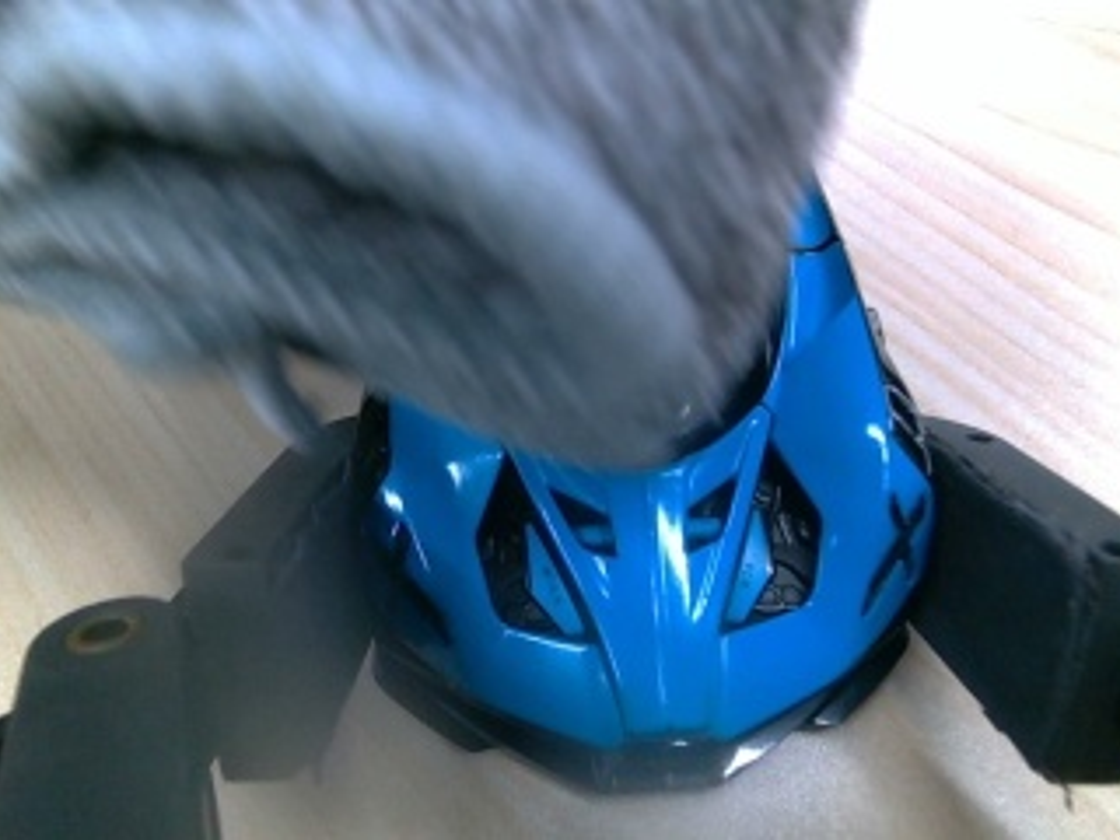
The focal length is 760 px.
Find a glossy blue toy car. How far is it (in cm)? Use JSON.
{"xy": [638, 621], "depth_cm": 7.1}
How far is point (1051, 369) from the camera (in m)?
0.12
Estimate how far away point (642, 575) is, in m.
0.07
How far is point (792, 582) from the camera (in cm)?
7.5
